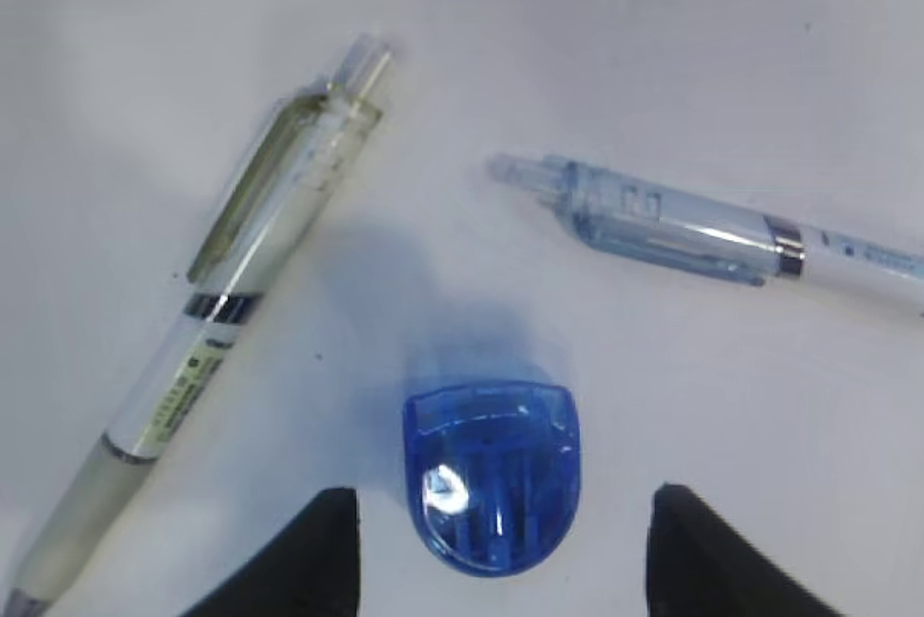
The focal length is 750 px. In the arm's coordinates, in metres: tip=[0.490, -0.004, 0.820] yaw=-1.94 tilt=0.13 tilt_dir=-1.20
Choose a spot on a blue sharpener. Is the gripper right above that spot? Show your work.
Blue sharpener: at (490, 476)
Going straight down, the gripper lands at: (487, 455)
Error right in the picture ≈ 0.001 m
Error up in the picture ≈ -0.004 m
Picture right, in the arm's axes = (cos(yaw), sin(yaw)) = (cos(-1.94), sin(-1.94)) = (-0.361, -0.933)
Picture up, in the arm's axes = (-sin(yaw), cos(yaw)) = (0.933, -0.361)
Move = error right × picture right + error up × picture up = 0.001 × (-0.361, -0.933) + (-0.004) × (0.933, -0.361) = (-0.004, 0.001) m
Target = tip + move = (0.490, -0.004) + (-0.004, 0.001) = (0.486, -0.003) m
Distance to move = √((-0.004)² + 0.001²) = 0.004 m
Lined up (within 0.02 m)? 0.004 < 0.02, so yes
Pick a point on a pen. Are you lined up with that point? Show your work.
Pen: at (201, 340)
Going straight down, the gripper lands at: (487, 455)
Error right in the picture ≈ -0.055 m
Error up in the picture ≈ 0.024 m
Picture right, in the arm's axes = (cos(yaw), sin(yaw)) = (cos(-1.94), sin(-1.94)) = (-0.361, -0.933)
Picture up, in the arm's axes = (-sin(yaw), cos(yaw)) = (0.933, -0.361)
Move = error right × picture right + error up × picture up = -0.055 × (-0.361, -0.933) + 0.024 × (0.933, -0.361) = (0.042, 0.043) m
Target = tip + move = (0.490, -0.004) + (0.042, 0.043) = (0.532, 0.039) m
Distance to move = √(0.042² + 0.043²) = 0.060 m
Lined up (within 0.02 m)? 0.060 ≥ 0.02, so no
